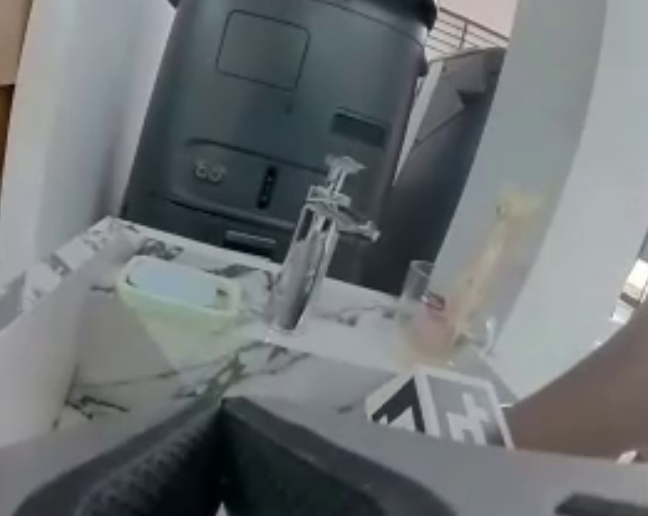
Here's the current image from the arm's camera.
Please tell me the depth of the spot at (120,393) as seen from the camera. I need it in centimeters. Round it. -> about 35 centimeters
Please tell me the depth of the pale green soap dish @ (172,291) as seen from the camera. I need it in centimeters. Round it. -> about 33 centimeters
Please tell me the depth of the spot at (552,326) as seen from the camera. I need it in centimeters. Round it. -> about 55 centimeters
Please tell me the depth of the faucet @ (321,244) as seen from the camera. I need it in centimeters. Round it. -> about 36 centimeters
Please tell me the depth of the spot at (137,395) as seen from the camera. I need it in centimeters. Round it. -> about 35 centimeters
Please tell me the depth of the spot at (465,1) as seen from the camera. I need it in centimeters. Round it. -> about 526 centimeters
